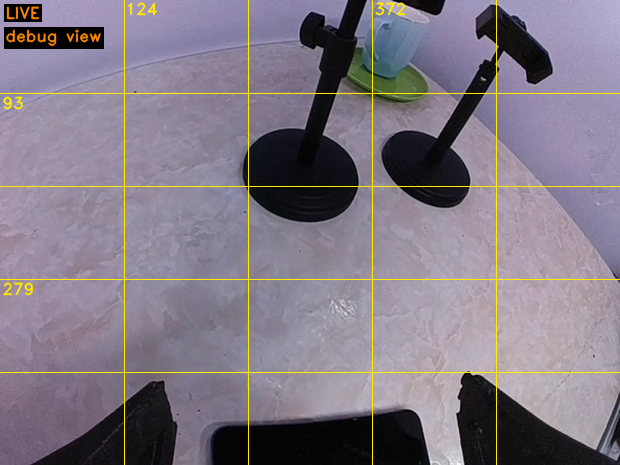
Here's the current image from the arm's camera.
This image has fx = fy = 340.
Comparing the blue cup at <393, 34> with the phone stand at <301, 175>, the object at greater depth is the blue cup.
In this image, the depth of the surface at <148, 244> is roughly 10.0 inches.
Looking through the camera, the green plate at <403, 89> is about 18.9 inches away.
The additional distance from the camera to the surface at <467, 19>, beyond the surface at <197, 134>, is 6.7 inches.
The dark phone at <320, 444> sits 7.7 inches from the camera.
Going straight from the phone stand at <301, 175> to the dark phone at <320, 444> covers 8.8 inches.
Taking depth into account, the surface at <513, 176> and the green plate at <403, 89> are 8.3 inches apart.
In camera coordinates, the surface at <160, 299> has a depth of 9.1 inches.
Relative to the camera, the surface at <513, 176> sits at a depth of 17.3 inches.
